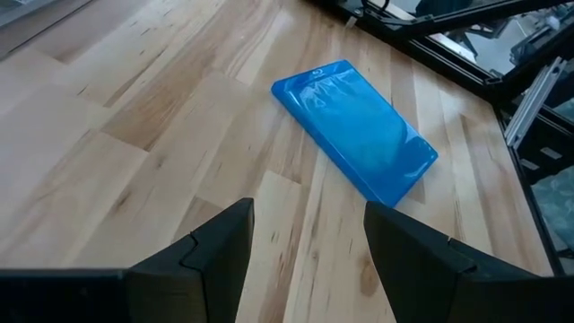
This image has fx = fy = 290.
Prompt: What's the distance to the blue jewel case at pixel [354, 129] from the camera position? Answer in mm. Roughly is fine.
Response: 317

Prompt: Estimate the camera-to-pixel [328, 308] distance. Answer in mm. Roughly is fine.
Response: 211

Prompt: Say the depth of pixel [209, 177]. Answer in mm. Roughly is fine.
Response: 229

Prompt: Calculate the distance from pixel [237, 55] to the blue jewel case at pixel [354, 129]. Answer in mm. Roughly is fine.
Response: 155

